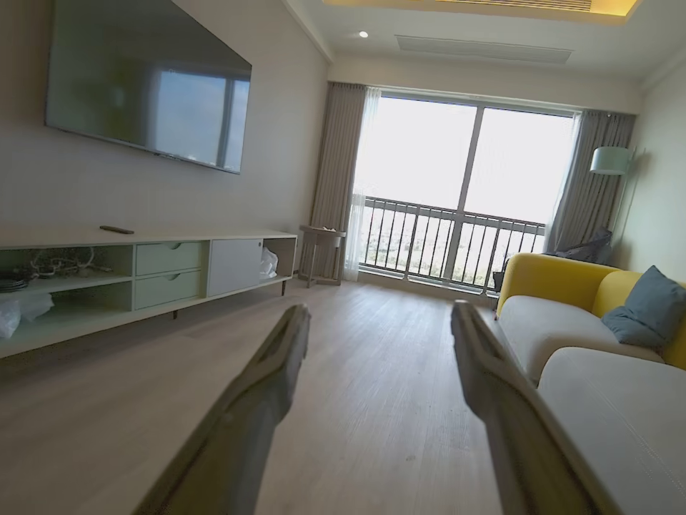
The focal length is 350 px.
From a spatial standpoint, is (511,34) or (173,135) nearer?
(173,135)

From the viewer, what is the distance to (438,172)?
332.5cm

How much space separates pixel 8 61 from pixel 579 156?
11.705 feet

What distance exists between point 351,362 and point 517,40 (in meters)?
2.683

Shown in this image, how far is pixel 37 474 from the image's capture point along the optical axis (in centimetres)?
88.3

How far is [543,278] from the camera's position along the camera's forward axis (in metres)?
2.334

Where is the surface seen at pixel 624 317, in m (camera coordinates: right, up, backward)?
(1.328, -0.286, -1.536)

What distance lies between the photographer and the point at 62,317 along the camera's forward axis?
134.6cm

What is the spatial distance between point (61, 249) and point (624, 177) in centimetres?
371.3

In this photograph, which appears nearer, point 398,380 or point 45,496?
point 45,496

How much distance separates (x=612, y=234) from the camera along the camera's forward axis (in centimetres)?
269.0

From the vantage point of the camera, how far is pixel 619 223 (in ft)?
8.778

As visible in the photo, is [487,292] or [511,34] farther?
[487,292]

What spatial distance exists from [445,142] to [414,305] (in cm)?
157.9

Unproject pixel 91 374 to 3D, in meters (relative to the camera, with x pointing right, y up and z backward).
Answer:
(-0.901, -0.422, -1.347)

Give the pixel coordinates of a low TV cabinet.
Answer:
(99, 285)

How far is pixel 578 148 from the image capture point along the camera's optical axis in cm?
286.2

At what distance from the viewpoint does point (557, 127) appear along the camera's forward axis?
2.987m
